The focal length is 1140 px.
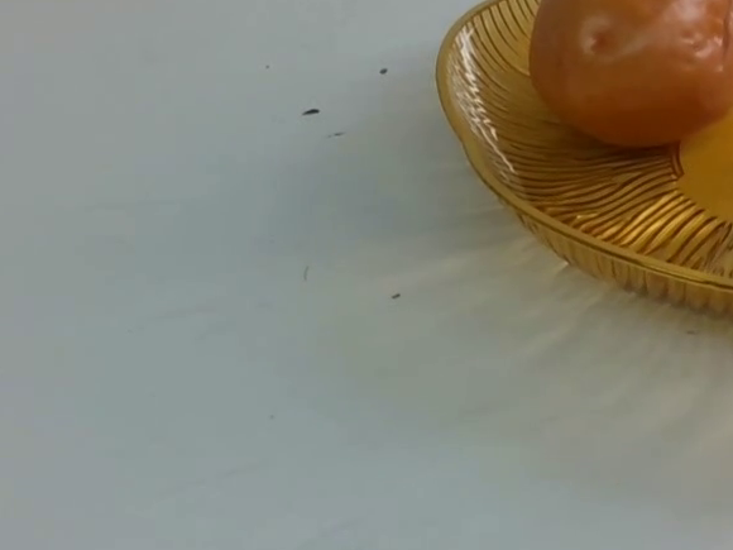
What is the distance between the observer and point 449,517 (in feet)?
0.90

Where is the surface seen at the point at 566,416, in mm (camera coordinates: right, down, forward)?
(52, 37, 297)

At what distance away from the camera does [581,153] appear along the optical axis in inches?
15.04

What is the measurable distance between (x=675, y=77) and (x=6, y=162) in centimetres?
24.1

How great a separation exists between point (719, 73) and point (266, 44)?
0.20 meters

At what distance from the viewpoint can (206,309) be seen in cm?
34.8

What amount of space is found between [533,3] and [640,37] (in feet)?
0.23

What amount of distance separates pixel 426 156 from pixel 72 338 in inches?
5.52

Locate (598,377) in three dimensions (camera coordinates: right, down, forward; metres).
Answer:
(0.062, 0.028, 0.308)

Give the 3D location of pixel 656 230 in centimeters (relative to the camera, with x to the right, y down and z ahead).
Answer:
(8.7, -1.3, 35.0)

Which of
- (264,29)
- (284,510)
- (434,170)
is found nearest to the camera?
(284,510)

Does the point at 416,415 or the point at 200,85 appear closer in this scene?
the point at 416,415

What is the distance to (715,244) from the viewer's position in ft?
1.13

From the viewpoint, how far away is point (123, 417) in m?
0.31

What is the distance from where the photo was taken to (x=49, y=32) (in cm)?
51.5

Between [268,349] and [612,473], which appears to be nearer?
[612,473]

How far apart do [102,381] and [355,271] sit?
85mm

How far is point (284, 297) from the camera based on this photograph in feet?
1.14

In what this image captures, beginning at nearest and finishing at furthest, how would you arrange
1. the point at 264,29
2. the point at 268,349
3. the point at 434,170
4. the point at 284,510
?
the point at 284,510
the point at 268,349
the point at 434,170
the point at 264,29

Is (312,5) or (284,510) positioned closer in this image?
(284,510)

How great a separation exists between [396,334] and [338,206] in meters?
0.07

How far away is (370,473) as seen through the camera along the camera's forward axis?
288 millimetres

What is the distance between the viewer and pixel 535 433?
0.965ft
